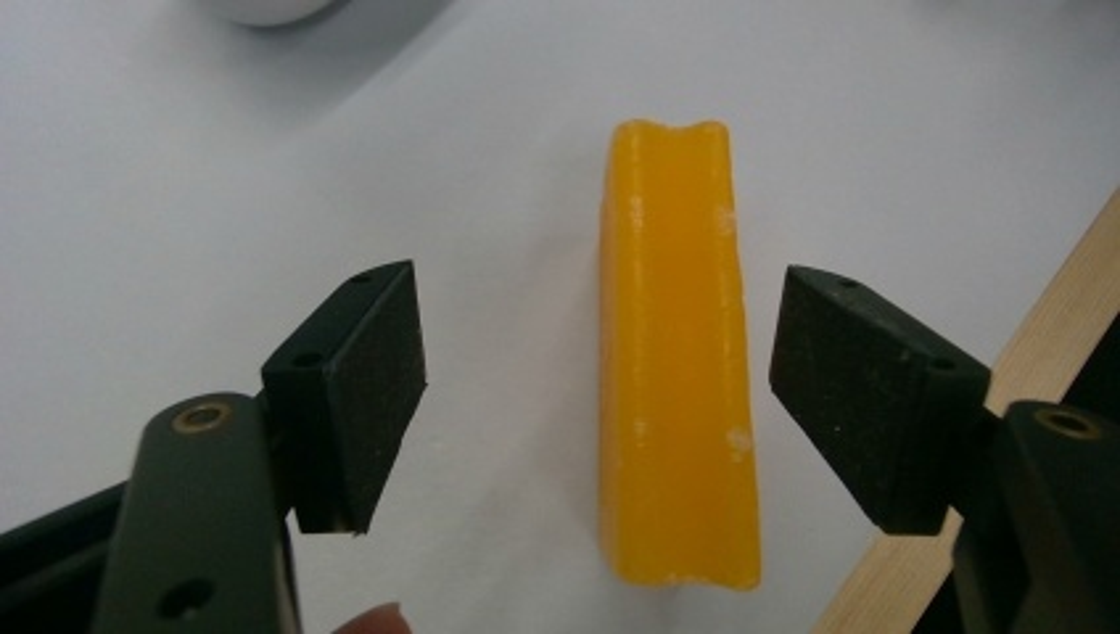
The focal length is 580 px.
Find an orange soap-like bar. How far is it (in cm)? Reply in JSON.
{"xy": [677, 492], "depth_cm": 12.3}
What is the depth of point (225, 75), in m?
0.23
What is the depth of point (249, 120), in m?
0.22
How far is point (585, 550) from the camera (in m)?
0.17
